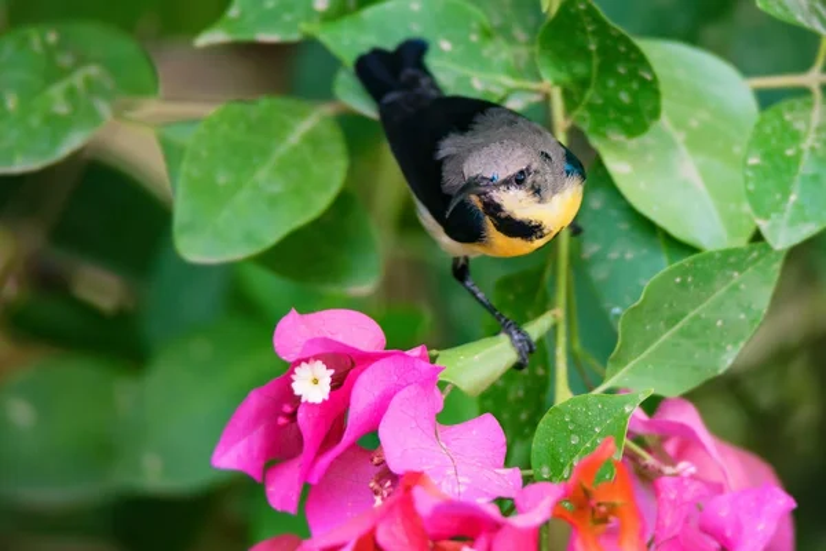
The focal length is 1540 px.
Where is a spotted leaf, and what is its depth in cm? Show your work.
Position in the image: (690, 150)
Opposite edges: (687, 46), (693, 244)
Apparent size = sqrt((693 - 687)^2 + (244 - 46)^2) = 198 px
True size: about 4.6 cm
Distance = focal length * true size / apparent size = 1540 * 4.6 / 198 = 35.8 cm
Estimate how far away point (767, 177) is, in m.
0.334
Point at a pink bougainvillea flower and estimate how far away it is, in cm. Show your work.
Position in the image: (317, 401)
Opposite edges: (240, 470), (383, 335)
Apparent size = sqrt((383 - 240)^2 + (470 - 335)^2) = 197 px
True size: about 3.7 cm
Distance = focal length * true size / apparent size = 1540 * 3.7 / 197 = 28.9 cm
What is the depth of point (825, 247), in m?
0.473
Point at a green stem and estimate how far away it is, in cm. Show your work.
Position in the image: (562, 266)
Opposite edges: (556, 87), (562, 401)
Apparent size = sqrt((562 - 556)^2 + (401 - 87)^2) = 314 px
True size: about 6.9 cm
Distance = focal length * true size / apparent size = 1540 * 6.9 / 314 = 33.8 cm
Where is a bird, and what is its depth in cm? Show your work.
Position in the image: (472, 170)
Opposite edges: (382, 48), (533, 351)
Apparent size = sqrt((533 - 382)^2 + (351 - 48)^2) = 339 px
True size: about 8.7 cm
Distance = focal length * true size / apparent size = 1540 * 8.7 / 339 = 39.5 cm
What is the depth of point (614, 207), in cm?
35.6
